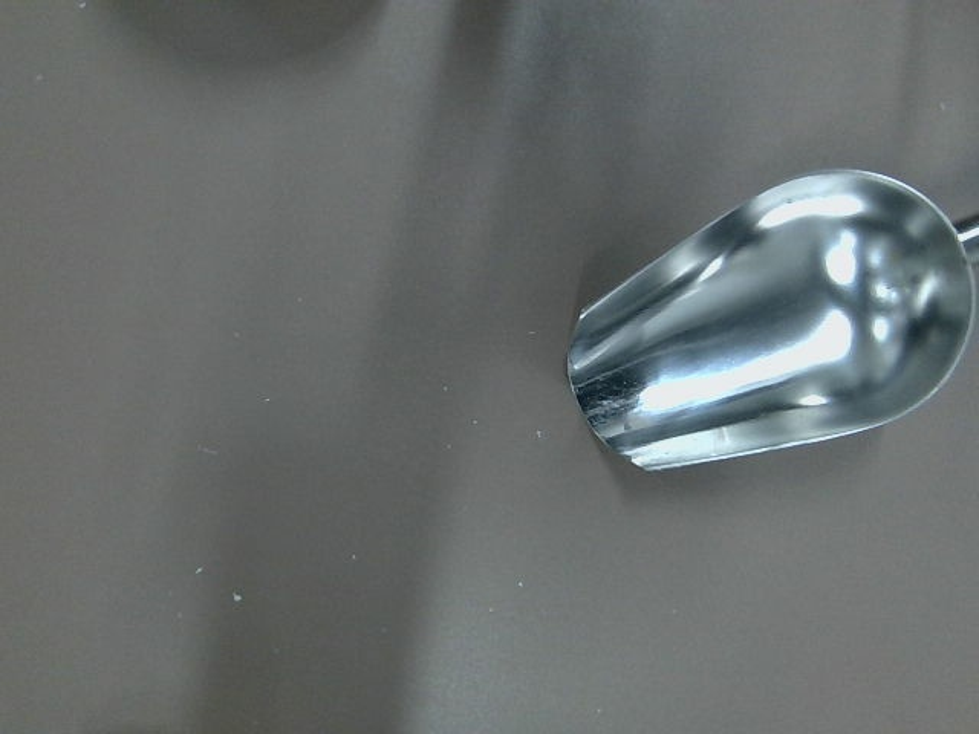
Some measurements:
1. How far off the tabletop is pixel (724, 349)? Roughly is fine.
around 1 in
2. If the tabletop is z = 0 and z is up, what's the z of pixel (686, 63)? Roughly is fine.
around 0 in
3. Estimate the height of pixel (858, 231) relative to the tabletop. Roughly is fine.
around 2 in
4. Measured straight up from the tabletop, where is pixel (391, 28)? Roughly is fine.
around 0 in
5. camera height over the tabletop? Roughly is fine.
around 12 in
